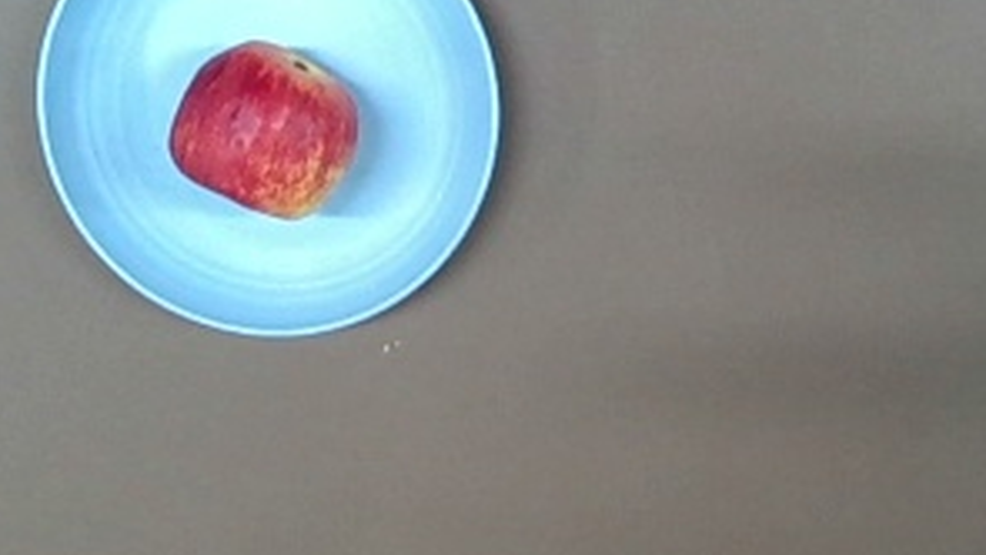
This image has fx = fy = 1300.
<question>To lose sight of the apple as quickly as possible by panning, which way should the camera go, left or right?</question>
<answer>right</answer>
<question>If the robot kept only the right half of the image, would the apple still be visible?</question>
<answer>no</answer>
